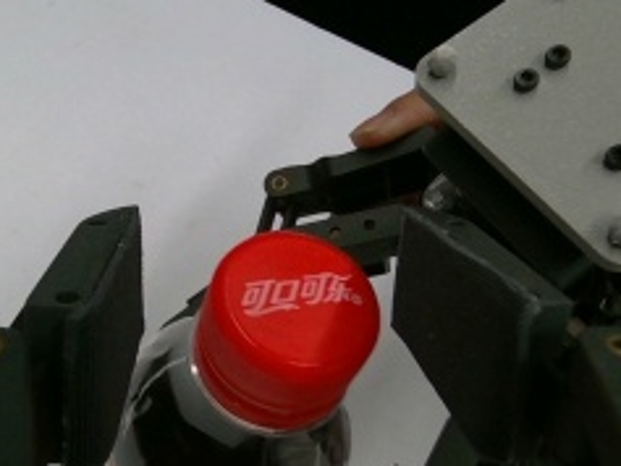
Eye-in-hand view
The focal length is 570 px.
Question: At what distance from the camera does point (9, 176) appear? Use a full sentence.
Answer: From the lens, point (9, 176) is about 32 centimetres away.

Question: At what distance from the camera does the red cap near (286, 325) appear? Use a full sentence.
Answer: From the lens, the red cap near (286, 325) is about 10 centimetres away.

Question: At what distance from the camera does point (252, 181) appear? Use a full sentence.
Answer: From the lens, point (252, 181) is about 37 centimetres away.

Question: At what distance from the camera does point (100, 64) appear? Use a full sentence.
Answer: From the lens, point (100, 64) is about 39 centimetres away.

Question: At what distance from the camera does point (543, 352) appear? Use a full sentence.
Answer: From the lens, point (543, 352) is about 8 centimetres away.

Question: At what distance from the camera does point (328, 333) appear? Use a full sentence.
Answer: From the lens, point (328, 333) is about 10 centimetres away.

